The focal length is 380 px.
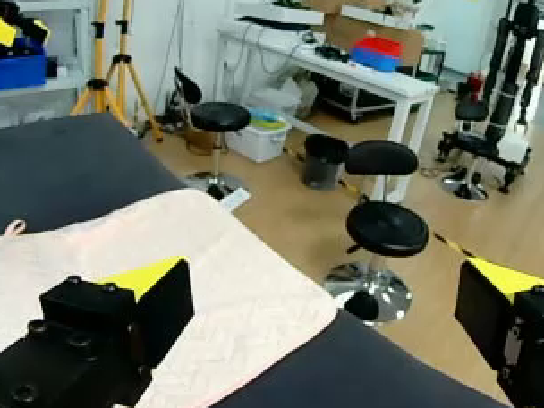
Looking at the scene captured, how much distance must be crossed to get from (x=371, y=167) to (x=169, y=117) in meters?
1.705

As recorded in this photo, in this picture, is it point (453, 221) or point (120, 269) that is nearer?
point (120, 269)

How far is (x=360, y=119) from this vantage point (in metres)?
3.186

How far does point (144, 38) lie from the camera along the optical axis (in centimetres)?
217.6

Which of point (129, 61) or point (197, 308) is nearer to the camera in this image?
point (197, 308)

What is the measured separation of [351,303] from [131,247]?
42.57 inches

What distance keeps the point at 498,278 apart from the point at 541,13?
2.960m

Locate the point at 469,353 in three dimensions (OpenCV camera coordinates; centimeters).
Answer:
(71.1, 60.1, 121.2)

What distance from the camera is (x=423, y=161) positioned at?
264.2 centimetres

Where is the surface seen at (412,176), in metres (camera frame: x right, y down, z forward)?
(0.949, -0.174, 2.433)

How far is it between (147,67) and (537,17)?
106.70 inches

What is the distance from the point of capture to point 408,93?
62.65 inches

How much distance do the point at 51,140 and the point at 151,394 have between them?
0.615 meters

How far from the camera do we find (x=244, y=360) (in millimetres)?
374

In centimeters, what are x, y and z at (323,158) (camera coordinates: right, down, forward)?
(27.8, -24.9, 204.1)

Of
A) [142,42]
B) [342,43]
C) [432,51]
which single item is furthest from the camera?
[432,51]

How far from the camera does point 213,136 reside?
230.2 cm

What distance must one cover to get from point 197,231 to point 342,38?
2664 mm

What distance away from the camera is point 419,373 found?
368 millimetres

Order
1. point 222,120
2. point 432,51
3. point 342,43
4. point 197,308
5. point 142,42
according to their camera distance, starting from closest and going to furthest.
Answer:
point 197,308, point 222,120, point 142,42, point 342,43, point 432,51

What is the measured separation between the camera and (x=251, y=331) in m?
0.407

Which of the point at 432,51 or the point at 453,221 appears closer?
the point at 453,221

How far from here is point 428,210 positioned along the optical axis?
208.5cm
